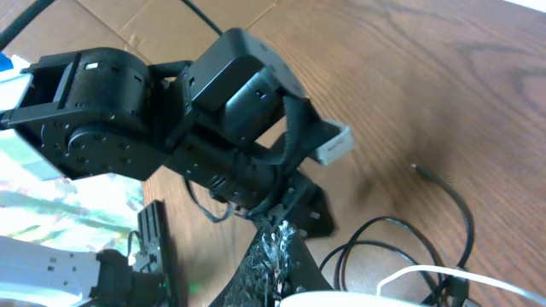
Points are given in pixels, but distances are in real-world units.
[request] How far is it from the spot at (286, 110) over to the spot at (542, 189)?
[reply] about 32.4 cm
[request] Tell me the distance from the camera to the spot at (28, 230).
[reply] about 102.8 cm
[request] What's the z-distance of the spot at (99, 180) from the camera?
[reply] about 98.8 cm
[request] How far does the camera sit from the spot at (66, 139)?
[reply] about 15.1 cm
